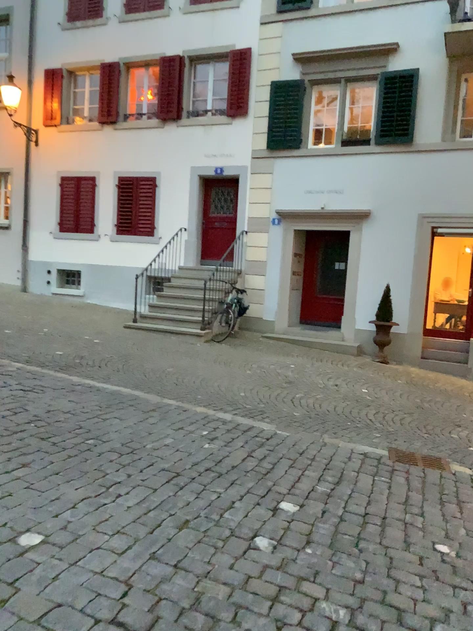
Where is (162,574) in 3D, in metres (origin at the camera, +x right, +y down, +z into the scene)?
(-0.33, 1.20, 2.36)

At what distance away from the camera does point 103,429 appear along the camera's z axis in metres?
4.39

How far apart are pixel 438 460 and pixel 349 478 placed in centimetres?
117

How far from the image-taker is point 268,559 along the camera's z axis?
8.63 feet

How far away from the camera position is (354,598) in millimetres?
2404

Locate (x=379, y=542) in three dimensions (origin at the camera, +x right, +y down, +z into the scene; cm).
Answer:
(83, 135, 301)

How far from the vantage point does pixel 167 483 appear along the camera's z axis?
3.46 m

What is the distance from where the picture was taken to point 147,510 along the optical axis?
3.00m

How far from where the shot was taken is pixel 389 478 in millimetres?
4219

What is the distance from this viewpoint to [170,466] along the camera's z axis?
12.4ft

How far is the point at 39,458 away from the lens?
139 inches

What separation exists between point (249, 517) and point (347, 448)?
6.71ft

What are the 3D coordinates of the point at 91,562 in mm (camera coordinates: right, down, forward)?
(-656, 1151, 2375)

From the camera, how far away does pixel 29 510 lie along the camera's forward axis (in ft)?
9.16
